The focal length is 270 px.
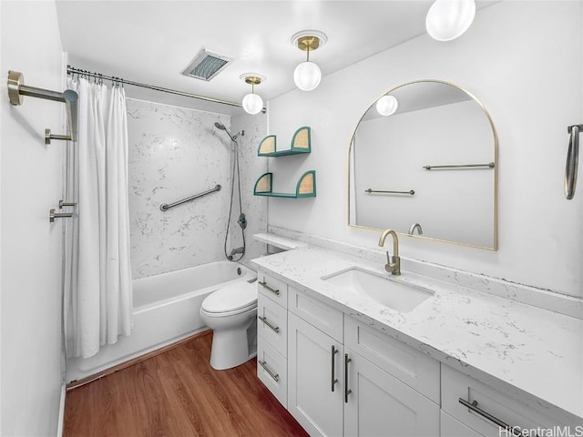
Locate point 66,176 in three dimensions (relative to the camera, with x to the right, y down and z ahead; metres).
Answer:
(-1.50, -0.28, 1.80)

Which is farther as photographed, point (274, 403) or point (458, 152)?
point (274, 403)

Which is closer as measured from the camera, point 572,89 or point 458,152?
point 572,89

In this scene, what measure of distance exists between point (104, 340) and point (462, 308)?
228 cm

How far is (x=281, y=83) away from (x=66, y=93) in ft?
6.03

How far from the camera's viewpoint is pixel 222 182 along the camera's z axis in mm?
3150

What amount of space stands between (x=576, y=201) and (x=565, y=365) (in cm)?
63

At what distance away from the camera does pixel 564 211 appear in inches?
41.6

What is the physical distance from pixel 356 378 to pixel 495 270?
0.80 m

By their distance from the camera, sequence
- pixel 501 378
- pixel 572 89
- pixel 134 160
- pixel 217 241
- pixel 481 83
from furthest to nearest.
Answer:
pixel 217 241 > pixel 134 160 > pixel 481 83 > pixel 572 89 > pixel 501 378

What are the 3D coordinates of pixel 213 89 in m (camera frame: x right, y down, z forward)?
(-0.66, -1.09, 2.29)

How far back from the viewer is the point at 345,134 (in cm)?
187

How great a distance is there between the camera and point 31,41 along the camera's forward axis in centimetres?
71

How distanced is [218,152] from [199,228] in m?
0.89

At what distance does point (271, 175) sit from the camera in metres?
2.56

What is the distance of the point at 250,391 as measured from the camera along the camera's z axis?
5.90 feet

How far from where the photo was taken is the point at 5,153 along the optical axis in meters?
0.50

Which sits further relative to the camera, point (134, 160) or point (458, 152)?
point (134, 160)

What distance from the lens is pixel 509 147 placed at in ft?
3.87

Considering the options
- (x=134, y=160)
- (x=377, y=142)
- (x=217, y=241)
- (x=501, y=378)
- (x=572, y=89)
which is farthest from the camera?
(x=217, y=241)

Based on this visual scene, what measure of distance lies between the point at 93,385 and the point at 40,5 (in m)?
2.16

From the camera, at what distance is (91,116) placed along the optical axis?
6.03ft

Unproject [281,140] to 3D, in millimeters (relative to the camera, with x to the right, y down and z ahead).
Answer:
(-95, -707, 2449)
